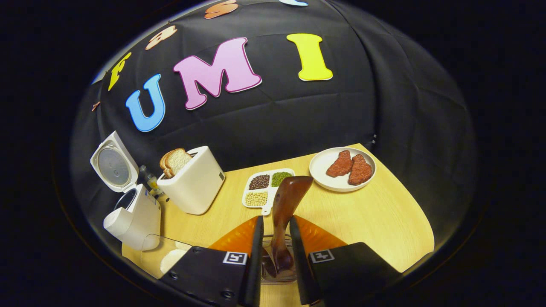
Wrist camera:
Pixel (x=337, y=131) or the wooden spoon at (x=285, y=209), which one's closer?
wooden spoon at (x=285, y=209)
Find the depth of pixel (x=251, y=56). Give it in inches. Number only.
16.0
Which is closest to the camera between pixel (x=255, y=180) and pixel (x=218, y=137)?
pixel (x=255, y=180)
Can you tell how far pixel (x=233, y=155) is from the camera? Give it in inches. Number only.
25.1
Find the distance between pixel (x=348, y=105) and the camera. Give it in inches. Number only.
20.9
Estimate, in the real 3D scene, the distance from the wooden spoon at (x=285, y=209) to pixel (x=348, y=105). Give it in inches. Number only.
24.8
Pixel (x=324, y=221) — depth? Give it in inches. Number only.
9.8
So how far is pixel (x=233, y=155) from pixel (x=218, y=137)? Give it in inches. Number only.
4.7
